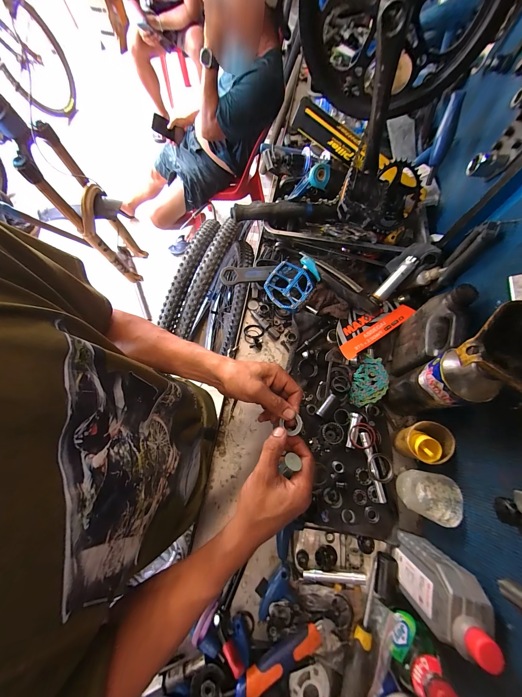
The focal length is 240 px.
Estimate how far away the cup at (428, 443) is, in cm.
44.6
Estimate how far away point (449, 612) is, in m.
0.32
